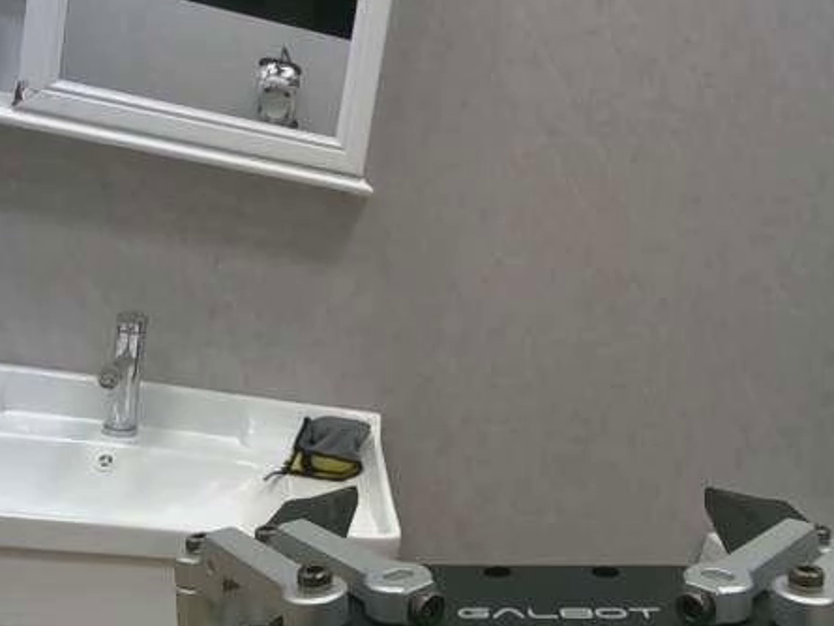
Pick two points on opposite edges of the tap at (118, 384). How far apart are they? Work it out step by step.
True size ≈ 19.0 cm
Edges: (114, 436), (126, 311)
Size in the image = √((126 − 114)² + (436 − 311)²) = 126 px
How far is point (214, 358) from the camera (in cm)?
114.9
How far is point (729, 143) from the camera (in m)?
1.251
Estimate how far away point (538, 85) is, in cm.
117.7
